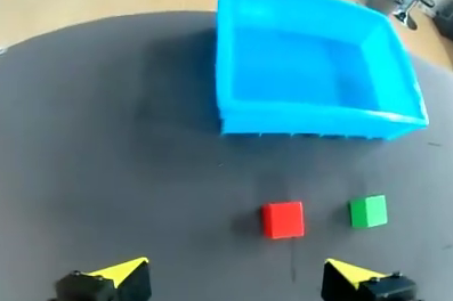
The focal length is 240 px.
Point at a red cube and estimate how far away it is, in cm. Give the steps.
Location: (282, 216)
Edge pixels: (282, 203), (285, 237)
Size in the image = √((285 - 282)² + (237 - 203)²) = 34 px
Physical size ≈ 3.0 cm
Depth = focal length · physical size / size in the image = 240 · 3.0 / 34 = 21.2 cm
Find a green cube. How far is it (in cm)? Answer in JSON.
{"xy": [367, 210], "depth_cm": 21.1}
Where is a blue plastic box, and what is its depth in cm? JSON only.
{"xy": [312, 62], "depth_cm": 26.7}
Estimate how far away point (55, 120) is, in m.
0.222
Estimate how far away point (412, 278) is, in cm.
23.3
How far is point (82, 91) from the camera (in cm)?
23.3
